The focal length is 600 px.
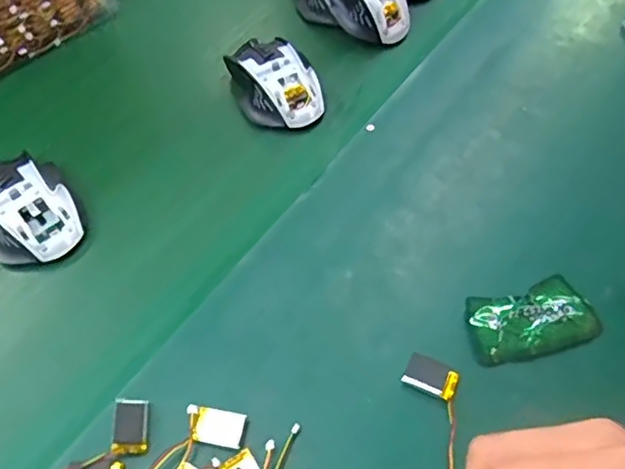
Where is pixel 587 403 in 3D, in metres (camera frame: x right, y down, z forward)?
(0.171, 0.105, 0.374)

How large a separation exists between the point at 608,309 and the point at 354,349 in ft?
0.576

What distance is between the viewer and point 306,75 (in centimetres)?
53.9

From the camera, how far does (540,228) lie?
17.75 inches

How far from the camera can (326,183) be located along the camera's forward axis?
1.591 feet

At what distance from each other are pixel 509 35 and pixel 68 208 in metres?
0.439

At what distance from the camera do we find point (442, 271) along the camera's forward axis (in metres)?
0.426

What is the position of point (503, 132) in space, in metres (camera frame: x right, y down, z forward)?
(0.162, -0.087, 0.510)

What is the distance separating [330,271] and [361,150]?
0.126 m

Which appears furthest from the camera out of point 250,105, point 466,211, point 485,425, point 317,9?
point 317,9

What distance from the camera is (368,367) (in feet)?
1.265

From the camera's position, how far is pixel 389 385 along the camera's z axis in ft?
1.240

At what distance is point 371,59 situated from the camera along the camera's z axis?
624 millimetres

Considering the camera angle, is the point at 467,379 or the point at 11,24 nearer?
the point at 467,379

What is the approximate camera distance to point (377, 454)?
0.357 meters

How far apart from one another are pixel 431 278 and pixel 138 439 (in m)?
0.220

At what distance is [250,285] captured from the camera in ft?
1.402

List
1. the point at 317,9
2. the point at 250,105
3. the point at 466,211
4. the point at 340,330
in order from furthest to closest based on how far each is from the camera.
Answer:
the point at 317,9 > the point at 250,105 > the point at 466,211 > the point at 340,330

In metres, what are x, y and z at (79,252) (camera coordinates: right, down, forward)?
(-0.184, 0.014, 0.476)

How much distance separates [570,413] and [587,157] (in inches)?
8.58

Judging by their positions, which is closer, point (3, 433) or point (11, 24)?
point (3, 433)

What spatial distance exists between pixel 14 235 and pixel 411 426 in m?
0.316

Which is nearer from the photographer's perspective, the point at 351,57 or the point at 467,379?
the point at 467,379
